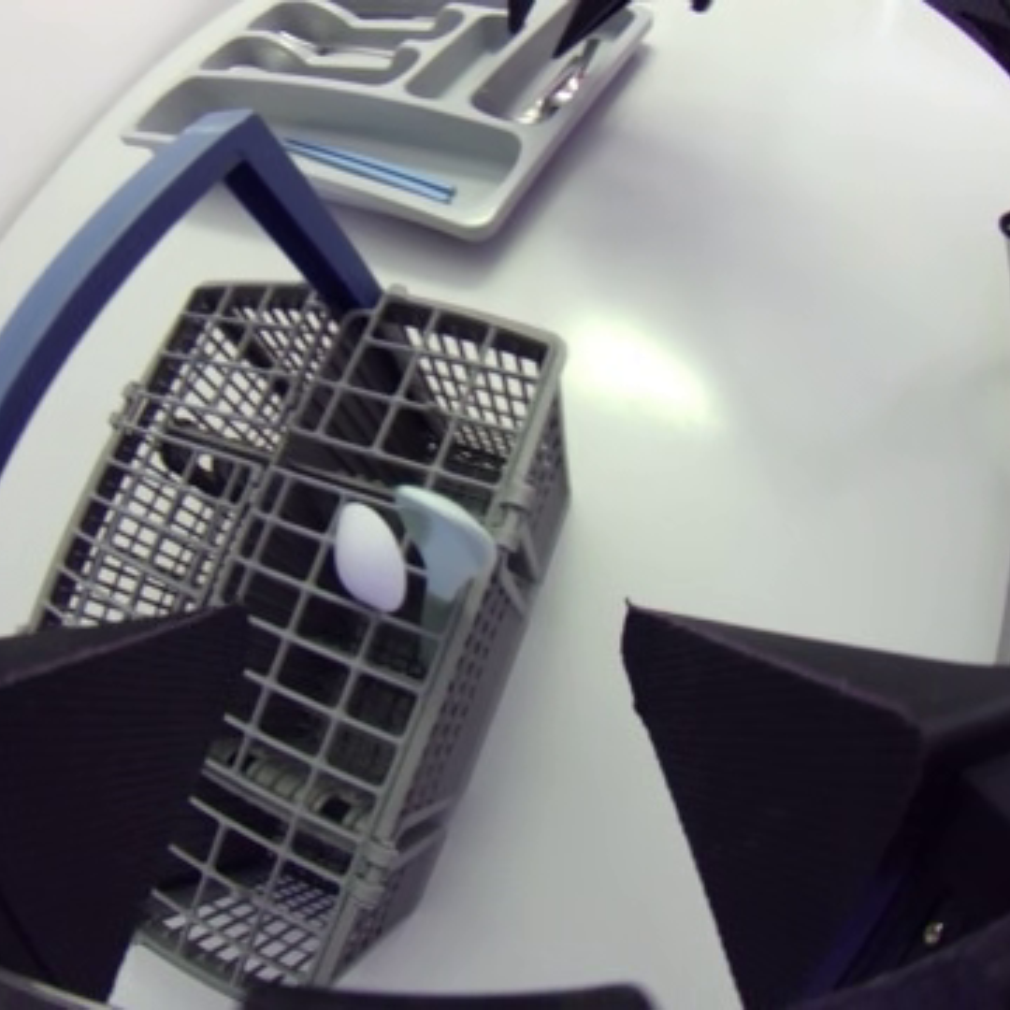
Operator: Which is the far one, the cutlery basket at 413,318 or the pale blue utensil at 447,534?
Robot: The cutlery basket
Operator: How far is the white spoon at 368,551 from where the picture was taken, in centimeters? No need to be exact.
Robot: 14 cm
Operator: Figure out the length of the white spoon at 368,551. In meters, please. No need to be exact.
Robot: 0.03 m
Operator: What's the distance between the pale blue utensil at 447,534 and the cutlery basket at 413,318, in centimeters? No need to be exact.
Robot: 9 cm
